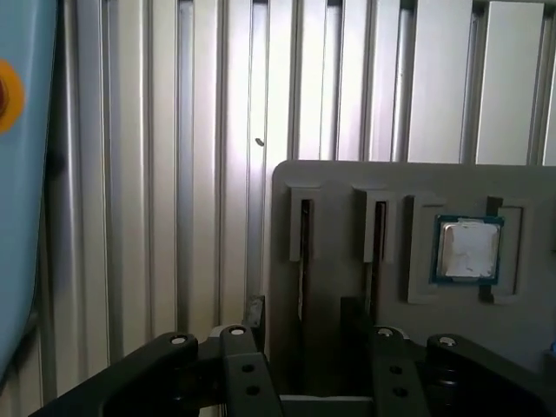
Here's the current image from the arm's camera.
How far does the camera sit from the square processor chip? The camera is 7.0 inches from the square processor chip.
Where along the depth axis is pixel 180,152, counting from the camera? Its depth is about 7.4 inches.
